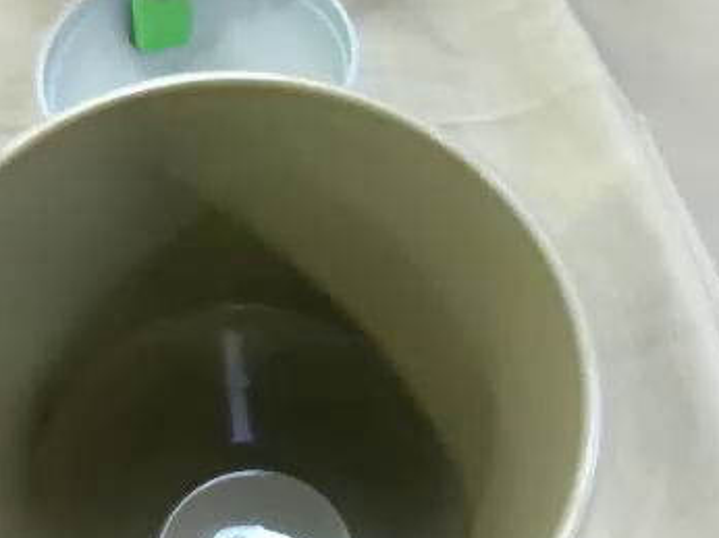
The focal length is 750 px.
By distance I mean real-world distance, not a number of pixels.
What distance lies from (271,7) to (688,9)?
25.2 centimetres

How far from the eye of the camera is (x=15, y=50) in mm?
317

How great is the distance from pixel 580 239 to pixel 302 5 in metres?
0.14

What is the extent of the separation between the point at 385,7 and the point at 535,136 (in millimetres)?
98

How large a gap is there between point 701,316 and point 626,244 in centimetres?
4.1

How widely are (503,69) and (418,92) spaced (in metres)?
0.04

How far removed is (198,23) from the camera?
0.912 ft

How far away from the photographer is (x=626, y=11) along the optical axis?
379mm

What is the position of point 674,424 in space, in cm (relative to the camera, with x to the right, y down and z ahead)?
(11.1, 5.4, 24.5)

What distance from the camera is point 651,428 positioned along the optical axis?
0.25 metres

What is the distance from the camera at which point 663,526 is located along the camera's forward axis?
233 mm

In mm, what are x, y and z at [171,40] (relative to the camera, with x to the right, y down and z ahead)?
(-71, -88, 274)

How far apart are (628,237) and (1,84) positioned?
276mm

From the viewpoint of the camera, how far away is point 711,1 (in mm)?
395

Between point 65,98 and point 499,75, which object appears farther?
point 499,75

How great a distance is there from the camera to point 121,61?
0.27 meters

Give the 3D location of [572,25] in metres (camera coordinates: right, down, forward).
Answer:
(0.100, -0.113, 0.332)

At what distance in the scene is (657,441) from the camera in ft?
0.81

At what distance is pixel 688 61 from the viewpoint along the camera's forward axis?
1.194 ft
